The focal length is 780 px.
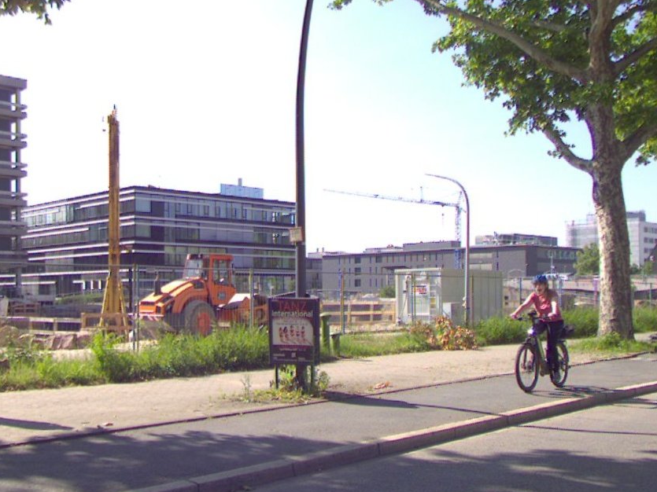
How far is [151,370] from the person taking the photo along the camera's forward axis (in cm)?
1295

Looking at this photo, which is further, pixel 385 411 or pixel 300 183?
pixel 300 183

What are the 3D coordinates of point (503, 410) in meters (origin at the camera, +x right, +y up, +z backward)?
(2.16, -2.02, -10.38)

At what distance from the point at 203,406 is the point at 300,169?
3699 millimetres

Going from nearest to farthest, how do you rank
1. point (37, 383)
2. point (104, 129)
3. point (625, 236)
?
point (37, 383), point (625, 236), point (104, 129)

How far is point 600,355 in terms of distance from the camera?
18086 mm

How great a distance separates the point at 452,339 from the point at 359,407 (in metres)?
10.7

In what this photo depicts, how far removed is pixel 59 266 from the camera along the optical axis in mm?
13632

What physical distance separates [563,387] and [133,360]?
6.81 meters

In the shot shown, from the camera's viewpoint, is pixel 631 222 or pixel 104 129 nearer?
pixel 631 222

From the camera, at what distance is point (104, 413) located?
870cm

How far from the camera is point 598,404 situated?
1207cm

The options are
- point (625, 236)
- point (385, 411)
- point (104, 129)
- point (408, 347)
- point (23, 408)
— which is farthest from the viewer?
point (104, 129)

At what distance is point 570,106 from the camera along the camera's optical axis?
2428 cm

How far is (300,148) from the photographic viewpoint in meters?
11.4

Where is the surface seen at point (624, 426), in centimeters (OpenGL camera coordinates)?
(342, -207, -992)

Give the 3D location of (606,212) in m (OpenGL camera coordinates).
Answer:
(6.90, 0.78, -21.58)

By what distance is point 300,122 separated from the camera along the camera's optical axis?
11407mm

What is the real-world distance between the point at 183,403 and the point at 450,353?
963cm

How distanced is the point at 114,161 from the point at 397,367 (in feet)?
176

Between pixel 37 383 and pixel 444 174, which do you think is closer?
pixel 37 383

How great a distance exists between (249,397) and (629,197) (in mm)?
14555

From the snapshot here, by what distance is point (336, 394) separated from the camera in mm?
10918
